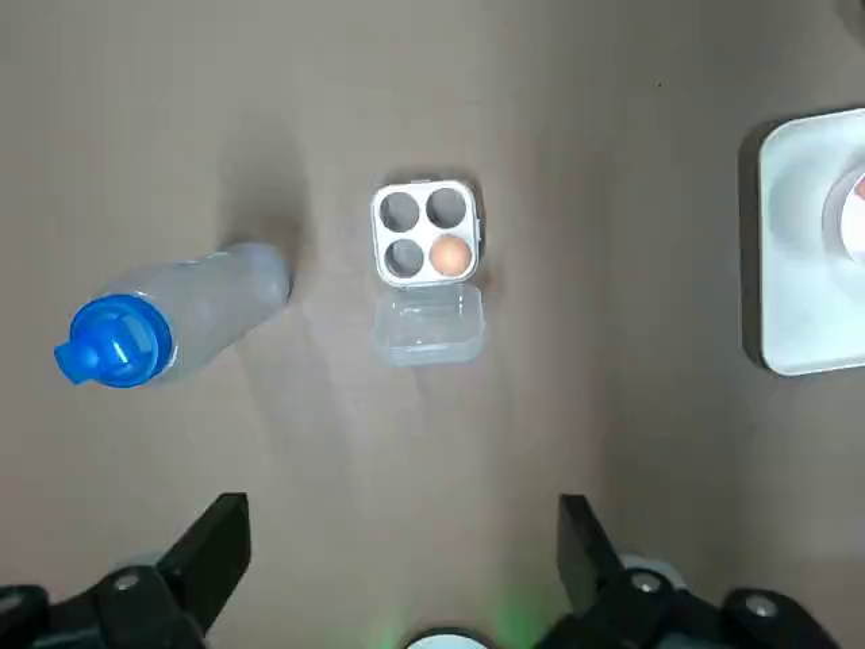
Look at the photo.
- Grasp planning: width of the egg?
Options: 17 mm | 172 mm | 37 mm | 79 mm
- 37 mm
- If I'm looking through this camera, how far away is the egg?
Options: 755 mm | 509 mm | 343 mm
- 509 mm
